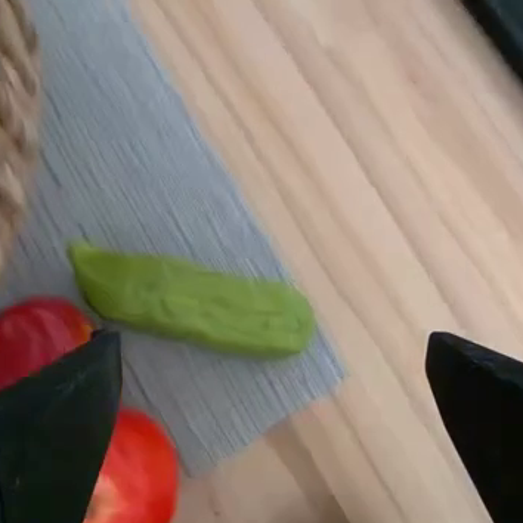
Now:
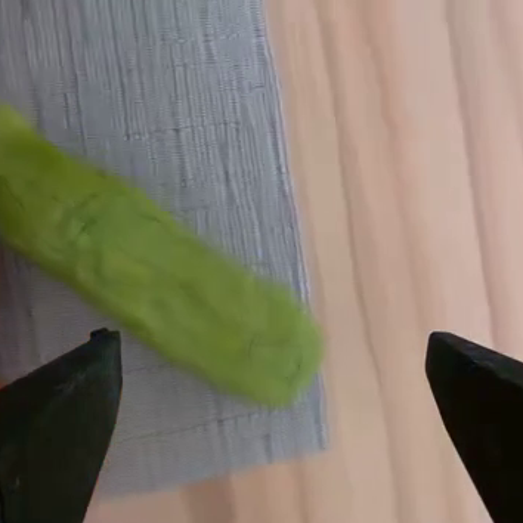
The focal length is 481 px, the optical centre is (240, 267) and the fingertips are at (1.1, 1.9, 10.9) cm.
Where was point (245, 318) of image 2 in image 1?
[257, 304]
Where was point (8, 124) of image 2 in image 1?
[82, 249]
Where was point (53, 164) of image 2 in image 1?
[117, 261]
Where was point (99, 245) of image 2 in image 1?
[161, 295]
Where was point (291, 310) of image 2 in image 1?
[282, 291]
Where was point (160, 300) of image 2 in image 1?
[206, 312]
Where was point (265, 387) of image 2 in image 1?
[286, 342]
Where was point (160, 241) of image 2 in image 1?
[194, 279]
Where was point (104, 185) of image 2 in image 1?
[150, 262]
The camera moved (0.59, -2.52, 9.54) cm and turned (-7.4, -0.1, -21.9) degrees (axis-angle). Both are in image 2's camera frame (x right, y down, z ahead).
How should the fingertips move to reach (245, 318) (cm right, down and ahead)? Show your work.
In image 1: (257, 304)
Lens distortion: small
Corrected for the turn = (257, 304) rotated by (7.4, 0.1, 21.9) degrees = (255, 247)
Disparity in y = 247 − 318 = -71 px
Pixels from centre = 247 − 267 = -20 px
Depth = (focal length × move down − pixels from centre × move ahead) / disparity = (481 × (-2.52) − (-20) × 9.54) / (-71) = (-1212.12 − (-190.8)) / (-71) = -1021.32 / (-71) = 14.4 cm
Right of the camera = (x − centre x) × depth / focal length = (245 − 240) × 14.4 / 481 = 0.1 cm
Down from the camera = (y − centre y) × depth / focal length = (318 − 267) × 14.4 / 481 = 1.5 cm
Offset = (right, down, depth) − fingertips = (0.1, 1.5, 14.4) − (1.1, 1.9, 10.9) = (-1.0, -0.4, 3.5) cm
Between the fingers? no
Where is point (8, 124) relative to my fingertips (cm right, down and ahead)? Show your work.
In image 1: (82, 249)
Lens distortion: small
Corrected for the turn = (82, 249) rotated by (7.4, 0.1, 21.9) degrees = (110, 129)
Disparity in x = 110 − 8 = 102 px
Pixels from centre = 110 − 240 = -130 px
Depth = (focal length × move right − pixels from centre × move ahead) / disparity = (481 × 0.59 − (-130) × 9.54) / 102 = (283.79 − (-1240.2)) / 102 = 1523.99 / 102 = 14.9 cm
Right of the camera = (x − centre x) × depth / focal length = (8 − 240) × 14.9 / 481 = -7.2 cm
Down from the camera = (y − centre y) × depth / focal length = (124 − 267) × 14.9 / 481 = -4.4 cm
Offset = (right, down, depth) − fingertips = (-7.2, -4.4, 14.9) − (1.1, 1.9, 10.9) = (-8.3, -6.3, 4.0) cm
Between the fingers? no
